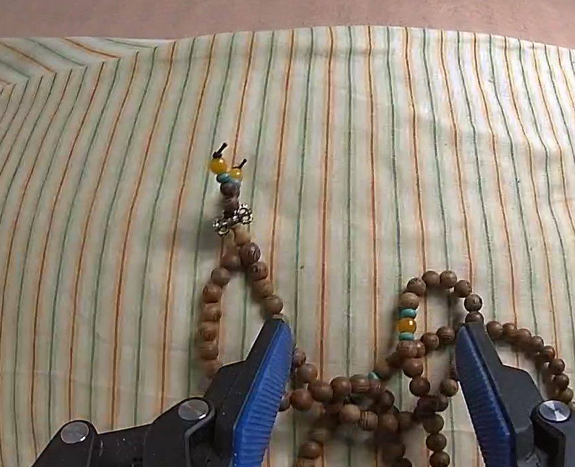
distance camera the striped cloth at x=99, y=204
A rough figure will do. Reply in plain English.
From where the picture was taken, the striped cloth at x=99, y=204 is about 15 centimetres away.

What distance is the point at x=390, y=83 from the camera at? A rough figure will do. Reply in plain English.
Relative to the camera, the point at x=390, y=83 sits at a depth of 17 centimetres.

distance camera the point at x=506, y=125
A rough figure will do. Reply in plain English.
The camera sees the point at x=506, y=125 at a depth of 17 centimetres.

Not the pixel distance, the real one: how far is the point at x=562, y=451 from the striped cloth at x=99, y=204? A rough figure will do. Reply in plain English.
Measured in 3D, the distance from the point at x=562, y=451 to the striped cloth at x=99, y=204 is 16 centimetres.

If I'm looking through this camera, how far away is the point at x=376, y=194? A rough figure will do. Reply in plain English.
From the viewpoint of this photo, the point at x=376, y=194 is 15 centimetres away.

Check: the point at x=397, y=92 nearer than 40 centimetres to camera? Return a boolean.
True

